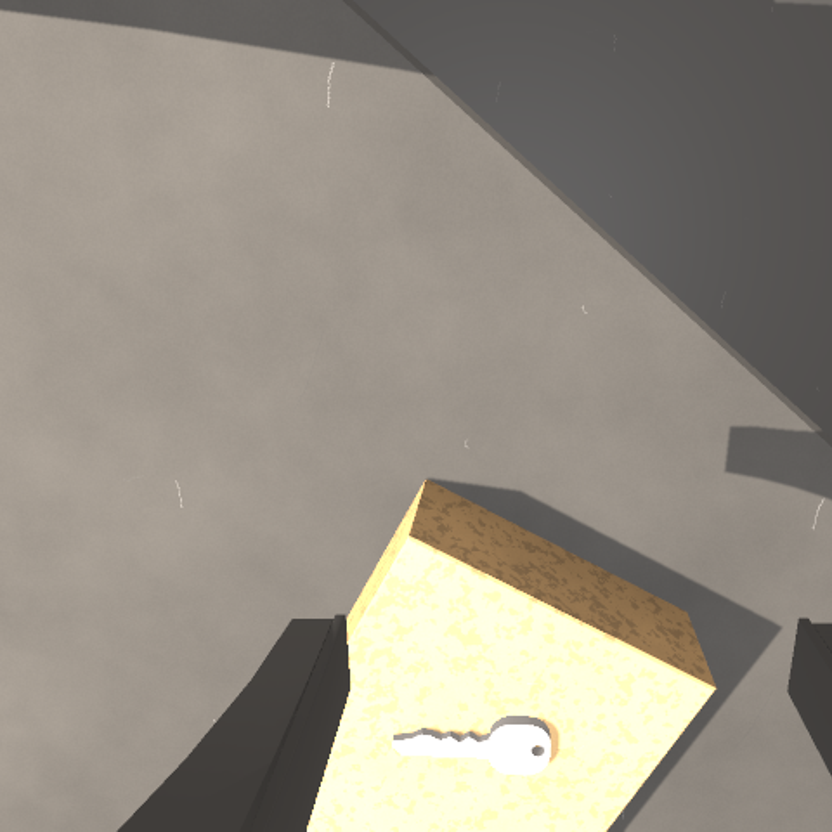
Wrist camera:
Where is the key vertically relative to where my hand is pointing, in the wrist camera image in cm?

down 9.1 centimeters

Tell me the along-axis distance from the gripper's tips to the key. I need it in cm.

7.9 centimeters

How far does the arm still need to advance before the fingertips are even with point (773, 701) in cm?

12.4 centimeters

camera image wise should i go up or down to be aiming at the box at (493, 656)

down

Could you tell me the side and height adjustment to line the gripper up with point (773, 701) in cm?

right 8.6 centimeters; down 11.2 centimeters

